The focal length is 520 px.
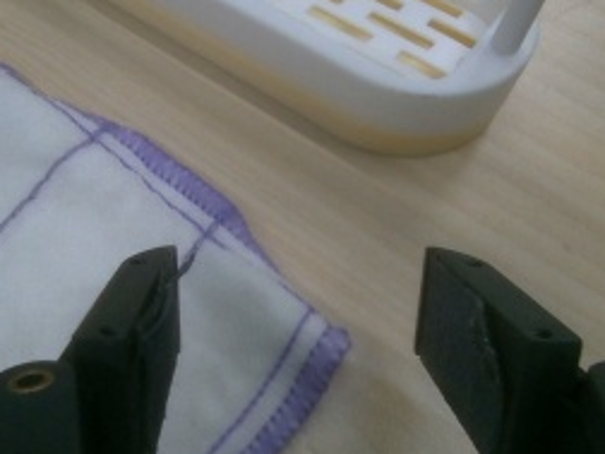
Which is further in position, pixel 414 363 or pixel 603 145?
pixel 603 145

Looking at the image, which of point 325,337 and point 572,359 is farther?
point 325,337

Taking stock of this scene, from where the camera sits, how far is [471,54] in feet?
0.47

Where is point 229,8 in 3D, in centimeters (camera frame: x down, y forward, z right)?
(-6.2, 14.8, -2.1)

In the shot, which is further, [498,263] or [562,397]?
[498,263]

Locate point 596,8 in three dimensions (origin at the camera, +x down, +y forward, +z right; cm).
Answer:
(-7.7, 19.7, 10.3)

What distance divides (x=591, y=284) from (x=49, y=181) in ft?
0.49

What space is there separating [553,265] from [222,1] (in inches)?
4.56

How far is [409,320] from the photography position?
0.13 meters

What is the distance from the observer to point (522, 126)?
167 millimetres

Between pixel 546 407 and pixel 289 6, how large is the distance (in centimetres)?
13.7

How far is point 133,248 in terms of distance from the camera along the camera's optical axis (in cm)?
13.4

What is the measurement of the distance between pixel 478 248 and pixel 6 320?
12.4cm

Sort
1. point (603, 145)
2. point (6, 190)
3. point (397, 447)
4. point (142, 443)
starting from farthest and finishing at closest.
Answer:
1. point (603, 145)
2. point (6, 190)
3. point (397, 447)
4. point (142, 443)

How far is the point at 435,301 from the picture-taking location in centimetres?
9.6

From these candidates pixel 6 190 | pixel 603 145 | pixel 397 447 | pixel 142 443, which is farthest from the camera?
pixel 603 145

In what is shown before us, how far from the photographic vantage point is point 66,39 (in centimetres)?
17.0

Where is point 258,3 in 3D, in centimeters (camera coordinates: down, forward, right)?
(-6.3, 14.9, -1.3)

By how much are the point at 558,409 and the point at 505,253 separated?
0.08 m

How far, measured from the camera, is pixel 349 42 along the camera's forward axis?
0.526ft

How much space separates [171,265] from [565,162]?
124 mm

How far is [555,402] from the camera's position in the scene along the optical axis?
73 millimetres

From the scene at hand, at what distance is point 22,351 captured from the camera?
118mm
